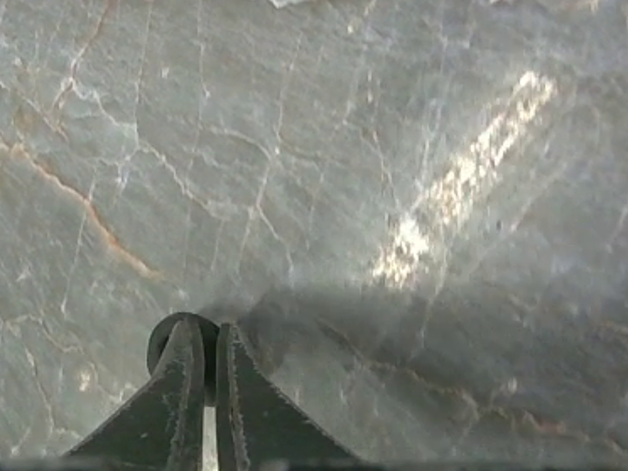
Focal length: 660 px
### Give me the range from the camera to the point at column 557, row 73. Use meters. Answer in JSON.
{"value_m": 0.122}

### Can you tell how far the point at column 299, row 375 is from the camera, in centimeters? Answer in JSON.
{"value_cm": 15.3}

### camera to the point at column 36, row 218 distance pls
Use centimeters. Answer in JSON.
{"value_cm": 19.5}

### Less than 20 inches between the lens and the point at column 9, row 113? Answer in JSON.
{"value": true}

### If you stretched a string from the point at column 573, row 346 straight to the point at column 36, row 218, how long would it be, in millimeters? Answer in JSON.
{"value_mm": 152}

